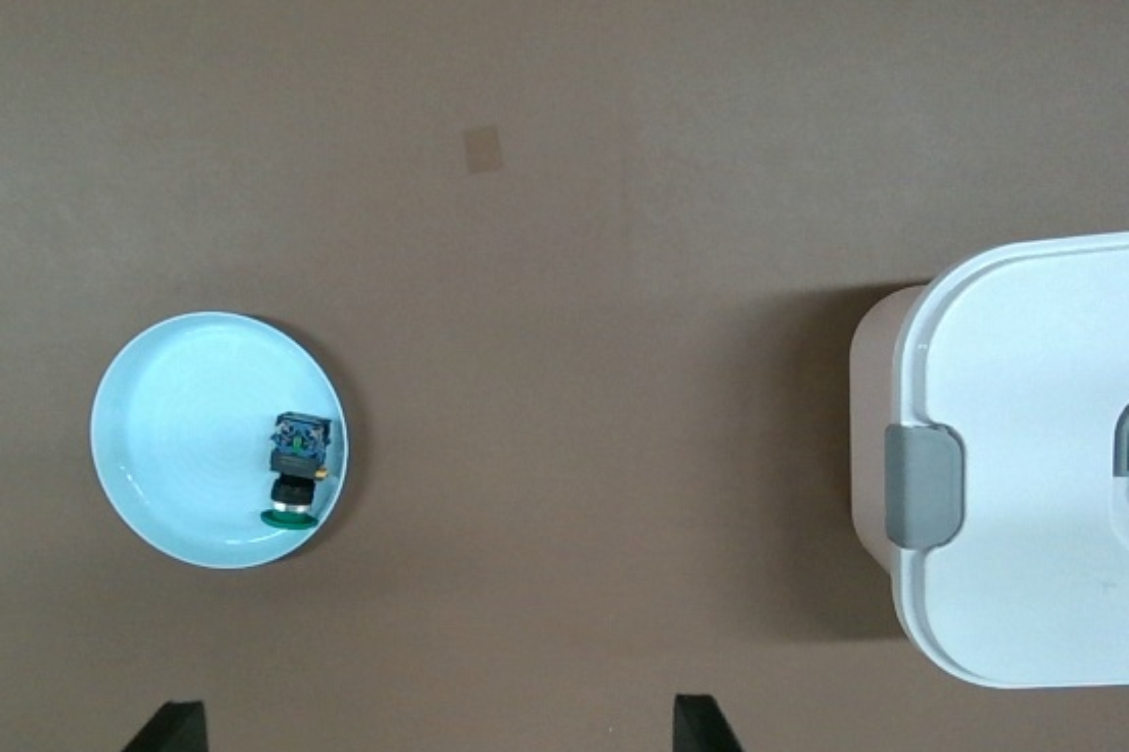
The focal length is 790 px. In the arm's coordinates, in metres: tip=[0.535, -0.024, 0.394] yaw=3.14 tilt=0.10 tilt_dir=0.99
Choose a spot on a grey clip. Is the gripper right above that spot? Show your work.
Grey clip: pixel (926, 494)
Spot straight below the gripper: (511, 404)
Error right in the picture ~ 0.223 m
Error up in the picture ~ -0.027 m
Picture right, in the arm's axes = (cos(yaw), sin(yaw)) = (cos(3.14), sin(3.14)) = (-1.000, 0.002)
Picture up, in the arm's axes = (-sin(yaw), cos(yaw)) = (-0.002, -1.000)
Move = error right * picture right + error up * picture up = 0.223 * (-1.000, 0.002) + (-0.027) * (-0.002, -1.000) = (-0.223, 0.027) m
New position = tip + move = (0.535, -0.024) + (-0.223, 0.027) = (0.312, 0.003) m
Distance to move = sqrt((-0.223)**2 + 0.027**2) = 0.225 m
Lined up (within 0.02 m)? 0.225 >= 0.02, so no
